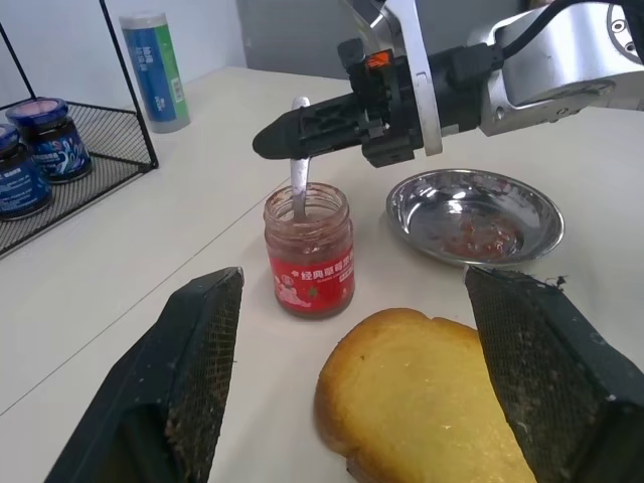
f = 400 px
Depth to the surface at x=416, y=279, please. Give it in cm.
Looks like 30 cm.
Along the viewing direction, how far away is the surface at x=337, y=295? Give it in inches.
10 in from the camera.
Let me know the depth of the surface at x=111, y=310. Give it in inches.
It's roughly 12 in from the lens.
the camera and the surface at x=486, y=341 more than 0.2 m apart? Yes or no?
no
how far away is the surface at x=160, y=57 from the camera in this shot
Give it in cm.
The camera is 52 cm from the surface at x=160, y=57.
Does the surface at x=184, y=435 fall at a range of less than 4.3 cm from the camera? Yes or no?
no
